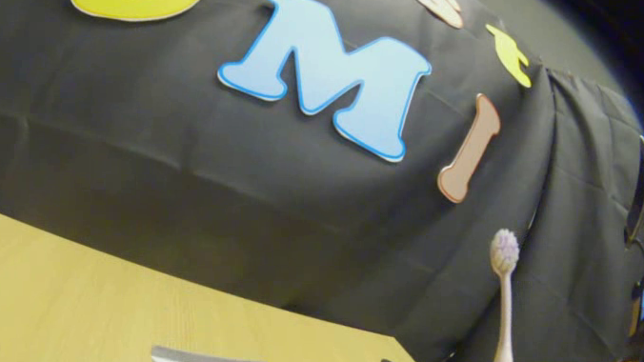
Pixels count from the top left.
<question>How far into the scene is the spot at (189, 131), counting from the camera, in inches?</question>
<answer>Approx. 17.9 in</answer>
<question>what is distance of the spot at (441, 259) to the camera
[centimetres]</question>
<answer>Approx. 70.7 cm</answer>
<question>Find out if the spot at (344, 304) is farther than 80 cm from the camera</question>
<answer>No</answer>
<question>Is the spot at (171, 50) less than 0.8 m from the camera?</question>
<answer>Yes</answer>
